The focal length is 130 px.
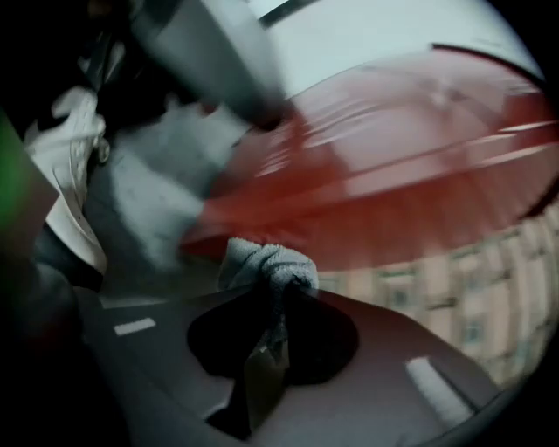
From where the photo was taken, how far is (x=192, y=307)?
2.08 inches

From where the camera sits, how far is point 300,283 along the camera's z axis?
0.317ft

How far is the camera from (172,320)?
1.57 inches

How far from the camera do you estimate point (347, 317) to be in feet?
0.159

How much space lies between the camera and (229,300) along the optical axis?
65 millimetres

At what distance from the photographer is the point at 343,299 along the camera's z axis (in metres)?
0.064

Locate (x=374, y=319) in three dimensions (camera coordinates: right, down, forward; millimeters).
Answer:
(42, 43, 42)

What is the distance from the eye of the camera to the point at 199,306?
5.5 cm

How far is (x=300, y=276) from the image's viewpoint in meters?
0.097

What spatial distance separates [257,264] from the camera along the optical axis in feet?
0.335

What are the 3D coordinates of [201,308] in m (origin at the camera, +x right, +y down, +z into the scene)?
(-0.038, 0.044, 0.053)

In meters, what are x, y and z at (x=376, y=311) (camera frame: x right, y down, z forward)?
(0.047, 0.043, 0.046)
